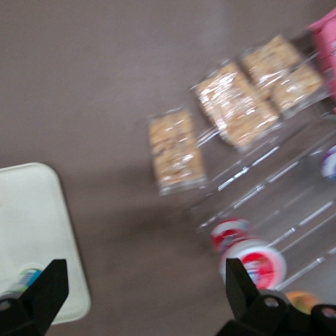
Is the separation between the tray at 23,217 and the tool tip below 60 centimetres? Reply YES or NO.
YES
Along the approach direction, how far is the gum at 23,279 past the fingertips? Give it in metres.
0.236
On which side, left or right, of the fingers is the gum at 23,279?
left
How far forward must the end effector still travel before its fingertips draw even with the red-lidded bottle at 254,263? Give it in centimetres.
9.9
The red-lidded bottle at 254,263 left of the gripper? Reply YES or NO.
NO
